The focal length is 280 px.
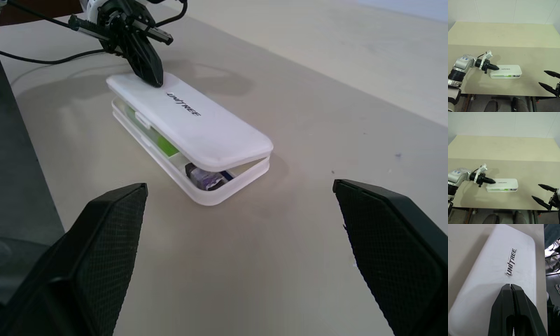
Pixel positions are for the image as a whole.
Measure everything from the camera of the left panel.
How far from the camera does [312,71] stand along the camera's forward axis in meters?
0.412

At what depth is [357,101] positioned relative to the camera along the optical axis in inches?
13.95

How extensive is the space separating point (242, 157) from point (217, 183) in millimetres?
30

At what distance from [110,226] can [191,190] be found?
16.3 cm

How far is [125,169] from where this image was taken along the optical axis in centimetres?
26.6

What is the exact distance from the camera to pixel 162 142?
0.267 metres

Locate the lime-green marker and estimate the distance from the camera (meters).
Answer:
(164, 145), 0.265 meters

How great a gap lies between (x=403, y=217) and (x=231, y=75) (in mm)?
359

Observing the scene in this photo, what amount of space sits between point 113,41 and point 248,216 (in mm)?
259

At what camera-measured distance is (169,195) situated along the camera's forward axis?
24.3cm

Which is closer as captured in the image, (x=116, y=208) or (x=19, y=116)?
(x=116, y=208)

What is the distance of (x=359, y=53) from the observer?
461mm

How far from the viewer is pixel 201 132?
0.250 metres

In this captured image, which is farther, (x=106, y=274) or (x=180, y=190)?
(x=180, y=190)

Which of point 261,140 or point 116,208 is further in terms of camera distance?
point 261,140

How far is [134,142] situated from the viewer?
0.293 m

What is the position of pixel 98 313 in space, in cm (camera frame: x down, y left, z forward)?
(3.3, 2.8, 6.2)

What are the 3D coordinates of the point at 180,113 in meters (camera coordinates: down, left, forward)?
(-0.052, 0.040, 0.272)
